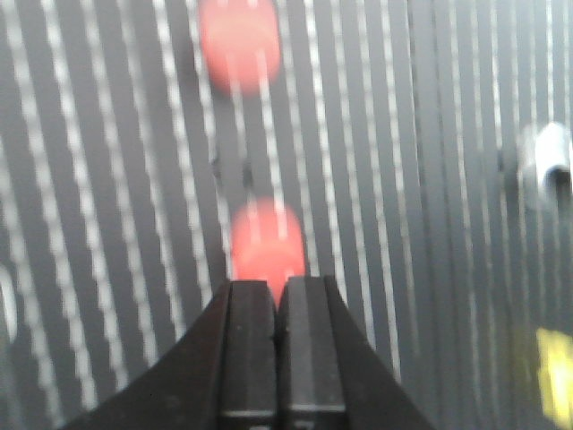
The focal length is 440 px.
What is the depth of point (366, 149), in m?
0.26
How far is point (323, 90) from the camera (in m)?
0.24
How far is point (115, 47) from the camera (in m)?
0.21
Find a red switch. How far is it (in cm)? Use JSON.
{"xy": [239, 29], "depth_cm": 20.4}
